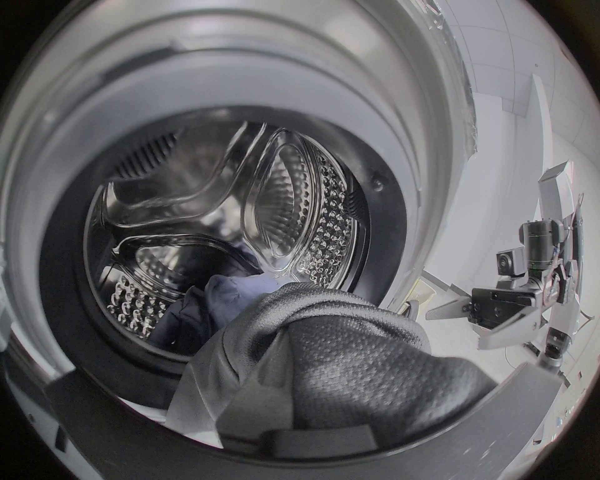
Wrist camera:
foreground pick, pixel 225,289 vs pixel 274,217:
pixel 225,289
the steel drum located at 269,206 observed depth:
38.2 centimeters
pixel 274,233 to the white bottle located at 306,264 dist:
can't see any white bottle
